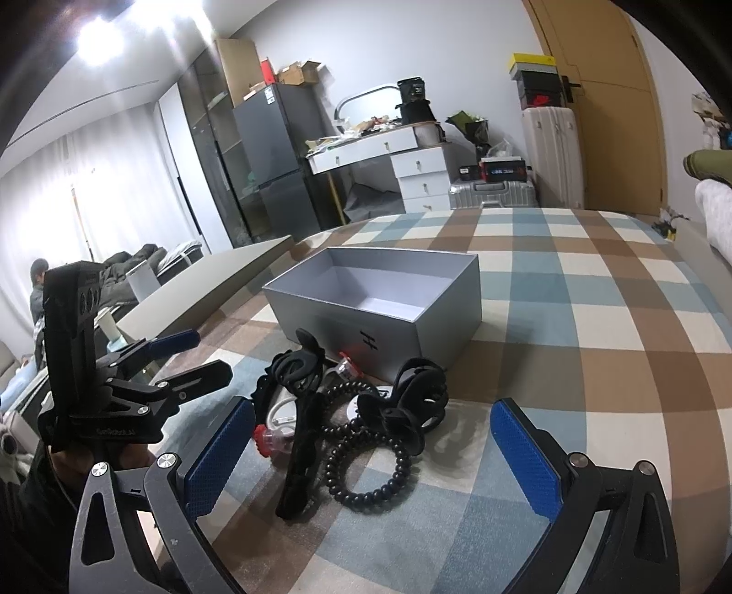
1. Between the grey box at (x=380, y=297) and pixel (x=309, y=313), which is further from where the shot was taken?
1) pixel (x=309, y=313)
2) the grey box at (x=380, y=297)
2)
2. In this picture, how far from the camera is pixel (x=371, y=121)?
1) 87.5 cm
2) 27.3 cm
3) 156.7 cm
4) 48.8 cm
3)
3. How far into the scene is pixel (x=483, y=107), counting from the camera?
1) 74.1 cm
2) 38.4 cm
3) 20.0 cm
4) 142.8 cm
4)
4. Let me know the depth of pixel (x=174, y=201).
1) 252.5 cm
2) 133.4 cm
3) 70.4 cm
1)
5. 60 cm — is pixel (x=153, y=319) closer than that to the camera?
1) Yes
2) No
1)
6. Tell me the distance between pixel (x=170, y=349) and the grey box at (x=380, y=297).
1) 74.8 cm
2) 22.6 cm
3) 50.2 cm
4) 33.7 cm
2)
